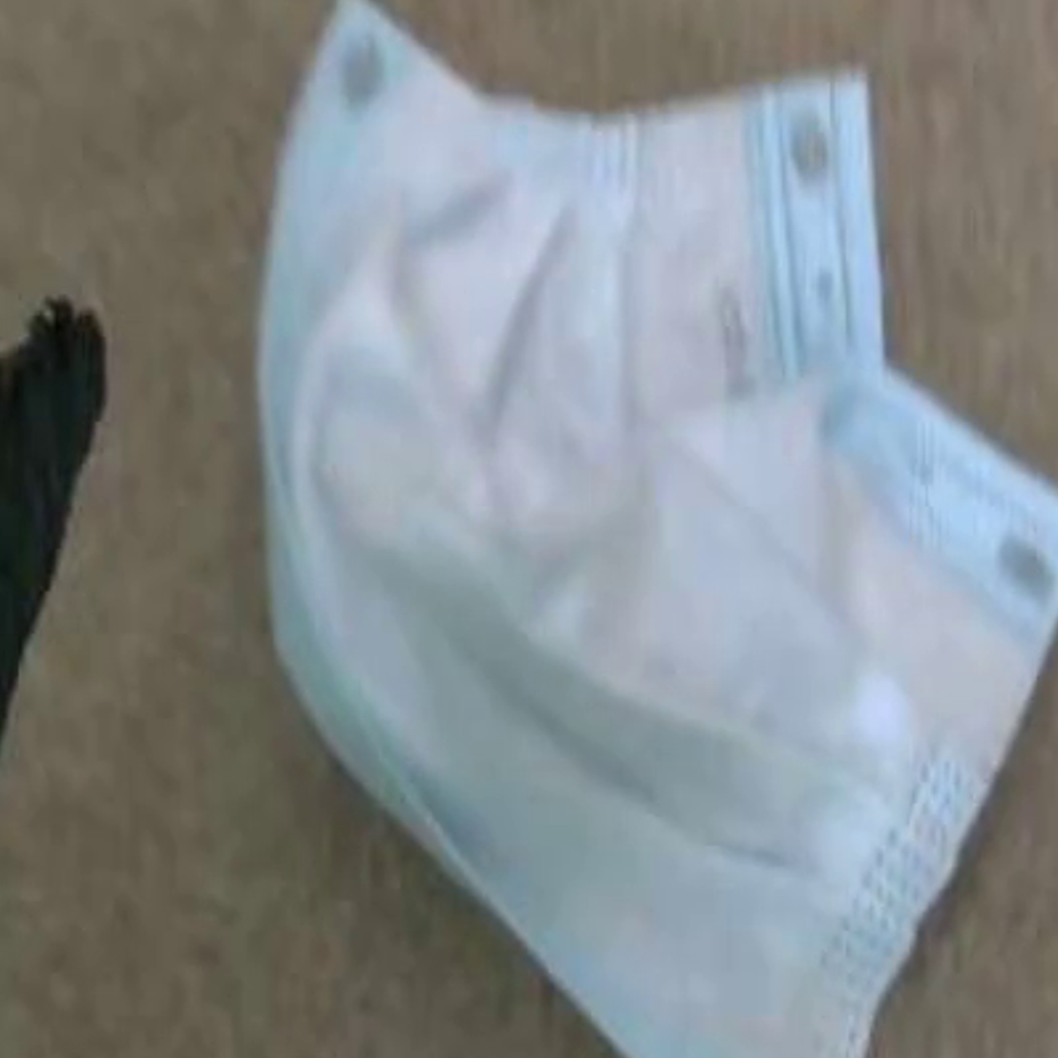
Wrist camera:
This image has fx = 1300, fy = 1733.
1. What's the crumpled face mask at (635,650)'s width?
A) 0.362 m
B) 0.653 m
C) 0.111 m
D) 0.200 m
C)
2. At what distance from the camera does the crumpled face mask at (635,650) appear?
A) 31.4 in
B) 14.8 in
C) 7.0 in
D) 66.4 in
C)
